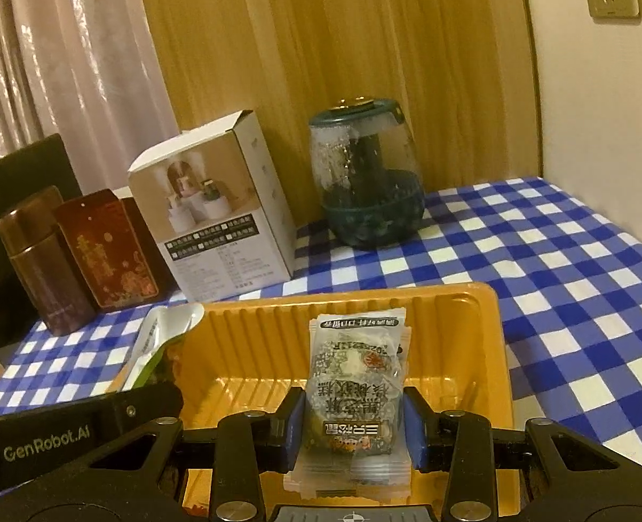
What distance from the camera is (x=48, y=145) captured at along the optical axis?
758 mm

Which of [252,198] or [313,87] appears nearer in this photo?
[252,198]

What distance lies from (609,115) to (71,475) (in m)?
0.527

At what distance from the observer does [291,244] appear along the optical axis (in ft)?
1.636

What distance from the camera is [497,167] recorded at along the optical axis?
0.550 metres

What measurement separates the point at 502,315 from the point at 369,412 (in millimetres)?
233

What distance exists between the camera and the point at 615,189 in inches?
15.03

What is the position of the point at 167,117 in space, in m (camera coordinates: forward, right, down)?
(1.304, -0.556, -0.523)

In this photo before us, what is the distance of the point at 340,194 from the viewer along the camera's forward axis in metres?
0.436

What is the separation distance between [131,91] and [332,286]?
1255 mm

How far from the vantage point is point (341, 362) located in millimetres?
145

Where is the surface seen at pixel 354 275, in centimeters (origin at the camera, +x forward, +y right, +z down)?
(43.0, 3.6, 1.6)

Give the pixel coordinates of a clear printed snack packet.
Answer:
(357,385)

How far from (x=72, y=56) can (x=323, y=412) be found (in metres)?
1.601

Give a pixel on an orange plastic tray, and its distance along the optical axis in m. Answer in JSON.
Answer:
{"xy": [466, 326], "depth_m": 0.251}

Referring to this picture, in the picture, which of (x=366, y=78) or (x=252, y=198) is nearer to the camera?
(x=252, y=198)

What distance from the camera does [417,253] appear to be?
438 mm

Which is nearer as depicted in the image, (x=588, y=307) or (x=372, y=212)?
(x=588, y=307)

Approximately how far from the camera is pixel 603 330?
0.264 m
